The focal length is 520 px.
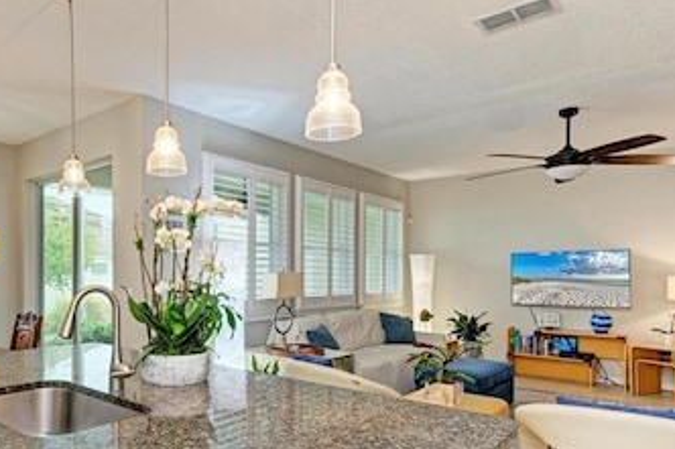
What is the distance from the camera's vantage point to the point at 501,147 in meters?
6.26

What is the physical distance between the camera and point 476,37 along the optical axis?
3396mm

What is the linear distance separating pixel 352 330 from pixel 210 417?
4.39 metres

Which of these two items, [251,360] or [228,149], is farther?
[228,149]

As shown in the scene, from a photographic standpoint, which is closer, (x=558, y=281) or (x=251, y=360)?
(x=251, y=360)

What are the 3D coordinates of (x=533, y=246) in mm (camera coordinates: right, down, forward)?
(2433, 335, 7409)

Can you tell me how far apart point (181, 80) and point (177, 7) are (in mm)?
1003

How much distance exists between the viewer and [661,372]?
6.52 metres

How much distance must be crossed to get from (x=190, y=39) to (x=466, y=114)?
2738mm

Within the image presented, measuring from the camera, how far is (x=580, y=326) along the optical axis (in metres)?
7.02

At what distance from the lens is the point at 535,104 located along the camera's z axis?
477cm

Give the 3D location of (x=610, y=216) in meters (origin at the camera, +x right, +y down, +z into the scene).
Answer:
(3.11, -0.05, 6.98)

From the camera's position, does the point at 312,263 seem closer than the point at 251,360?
No

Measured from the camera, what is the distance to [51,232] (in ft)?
16.4

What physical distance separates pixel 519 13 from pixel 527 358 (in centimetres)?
495

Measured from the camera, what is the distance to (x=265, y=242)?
515cm

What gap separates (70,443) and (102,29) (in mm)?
2508

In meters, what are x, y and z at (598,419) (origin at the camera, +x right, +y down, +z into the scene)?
(1.08, 0.85, 2.43)

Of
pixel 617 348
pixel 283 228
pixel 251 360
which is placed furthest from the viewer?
pixel 617 348

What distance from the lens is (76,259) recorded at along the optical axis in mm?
4725

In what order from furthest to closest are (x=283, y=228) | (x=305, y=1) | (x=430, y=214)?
(x=430, y=214), (x=283, y=228), (x=305, y=1)

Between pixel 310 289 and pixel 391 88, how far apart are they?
2465 mm

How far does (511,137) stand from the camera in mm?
5803
